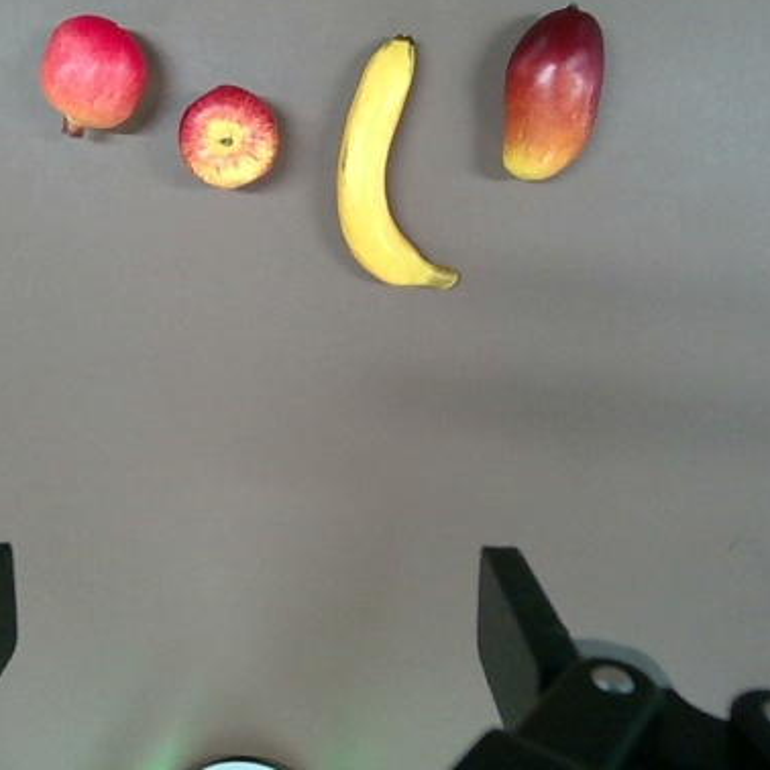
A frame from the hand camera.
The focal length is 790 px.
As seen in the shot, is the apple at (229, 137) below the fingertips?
No
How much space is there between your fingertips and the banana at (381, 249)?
~44.5 cm
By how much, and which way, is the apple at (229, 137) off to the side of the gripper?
Left by 3.7 cm
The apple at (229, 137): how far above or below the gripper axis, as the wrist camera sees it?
Up by 13.5 cm
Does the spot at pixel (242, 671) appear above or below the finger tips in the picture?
Below
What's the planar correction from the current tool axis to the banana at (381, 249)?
Right by 7.4 cm; up by 5.5 cm
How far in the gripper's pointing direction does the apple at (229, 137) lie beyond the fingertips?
~40.7 cm
